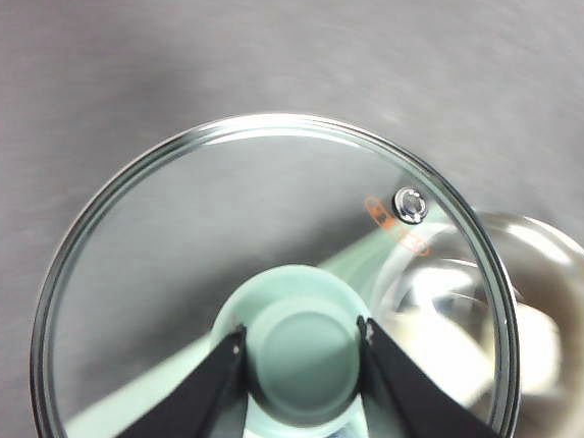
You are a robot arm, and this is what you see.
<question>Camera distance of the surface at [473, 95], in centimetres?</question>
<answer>~47.4 cm</answer>
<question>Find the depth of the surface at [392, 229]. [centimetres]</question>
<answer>~18.3 cm</answer>
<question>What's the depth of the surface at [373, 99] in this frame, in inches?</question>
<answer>~18.0 in</answer>
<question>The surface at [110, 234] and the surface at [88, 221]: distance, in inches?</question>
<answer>~9.6 in</answer>
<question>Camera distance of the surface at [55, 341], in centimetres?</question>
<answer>~14.8 cm</answer>
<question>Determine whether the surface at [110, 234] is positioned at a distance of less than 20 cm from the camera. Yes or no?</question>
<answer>no</answer>
